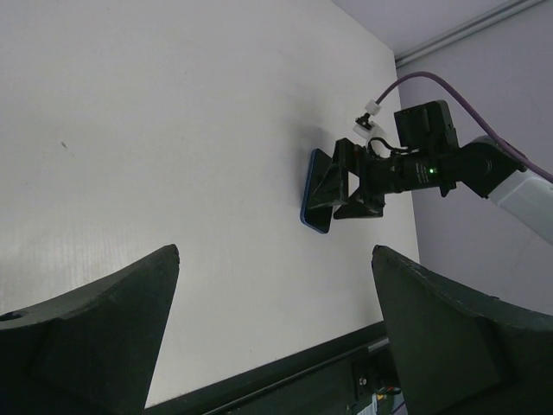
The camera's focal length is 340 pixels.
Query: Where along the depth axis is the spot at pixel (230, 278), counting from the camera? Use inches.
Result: ~17.6 in
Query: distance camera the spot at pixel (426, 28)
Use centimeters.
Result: ~85.6 cm
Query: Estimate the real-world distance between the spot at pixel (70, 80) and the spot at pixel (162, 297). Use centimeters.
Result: ~31.7 cm
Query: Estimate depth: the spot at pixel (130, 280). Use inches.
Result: ~4.0 in
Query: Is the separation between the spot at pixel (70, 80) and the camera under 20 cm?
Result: no
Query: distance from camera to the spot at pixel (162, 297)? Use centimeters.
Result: ~12.8 cm
